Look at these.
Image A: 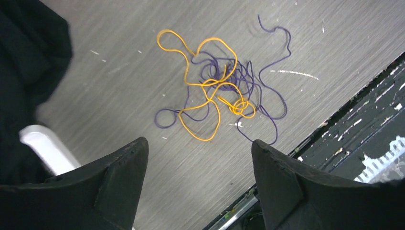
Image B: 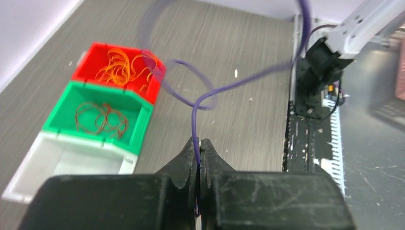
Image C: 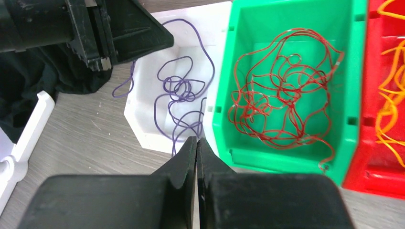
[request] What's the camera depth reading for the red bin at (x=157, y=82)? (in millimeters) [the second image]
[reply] 508 mm.
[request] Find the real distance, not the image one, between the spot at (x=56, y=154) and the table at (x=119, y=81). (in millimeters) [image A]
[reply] 150 mm.
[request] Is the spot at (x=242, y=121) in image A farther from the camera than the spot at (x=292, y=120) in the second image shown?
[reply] No.
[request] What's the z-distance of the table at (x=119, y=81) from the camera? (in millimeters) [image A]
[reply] 316 mm.
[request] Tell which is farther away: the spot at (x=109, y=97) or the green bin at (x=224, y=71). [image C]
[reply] The spot at (x=109, y=97).
